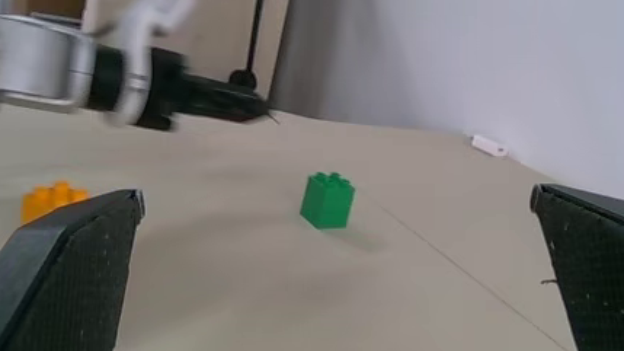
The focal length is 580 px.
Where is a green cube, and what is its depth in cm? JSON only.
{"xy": [328, 197], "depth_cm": 48.5}
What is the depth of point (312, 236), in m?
0.47
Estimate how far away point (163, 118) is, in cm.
40.7
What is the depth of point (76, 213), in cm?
8.3
